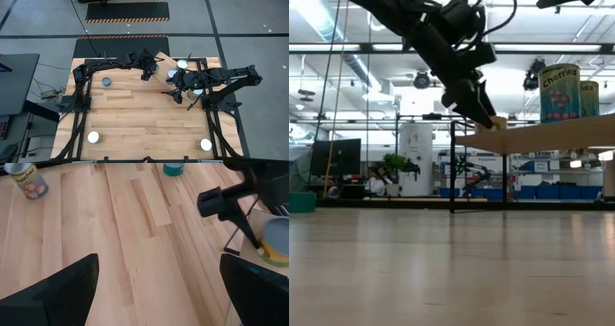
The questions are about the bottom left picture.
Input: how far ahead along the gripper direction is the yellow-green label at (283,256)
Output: 135 mm
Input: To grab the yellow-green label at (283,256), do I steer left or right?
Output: right
